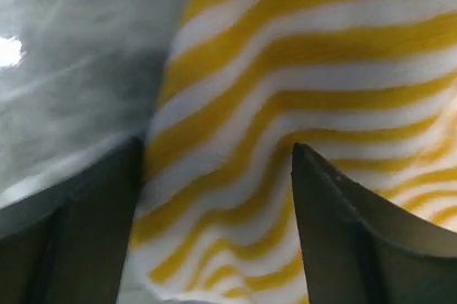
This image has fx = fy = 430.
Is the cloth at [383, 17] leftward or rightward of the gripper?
Right.

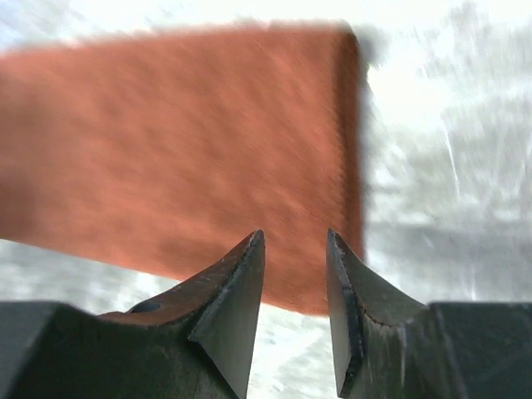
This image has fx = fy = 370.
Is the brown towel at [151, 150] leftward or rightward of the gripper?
Left.

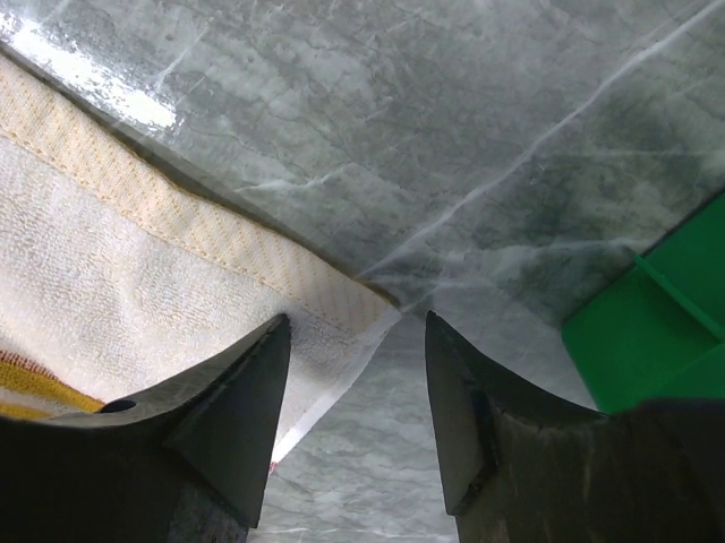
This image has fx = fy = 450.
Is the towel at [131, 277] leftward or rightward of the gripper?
Left.

